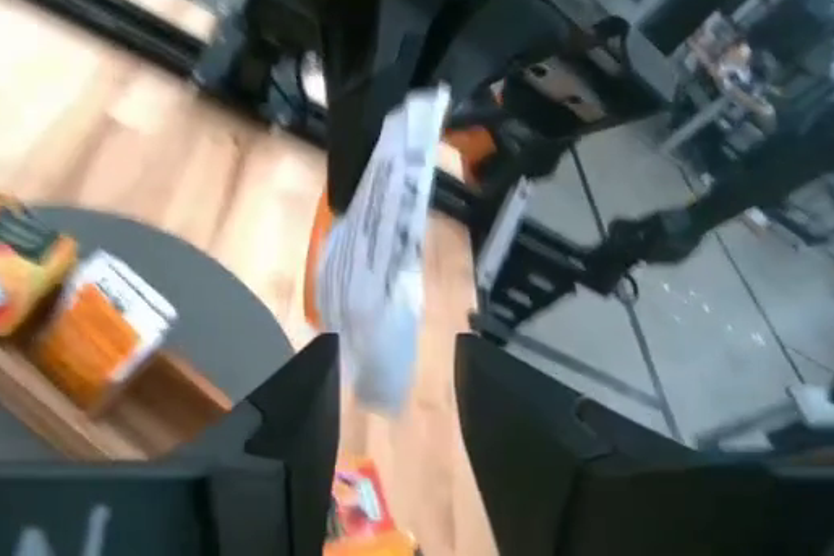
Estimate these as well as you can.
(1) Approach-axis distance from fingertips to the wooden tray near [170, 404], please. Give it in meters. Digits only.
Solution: 0.224
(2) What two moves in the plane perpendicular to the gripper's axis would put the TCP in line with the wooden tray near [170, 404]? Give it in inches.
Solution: left by 5.6, then down by 6.5
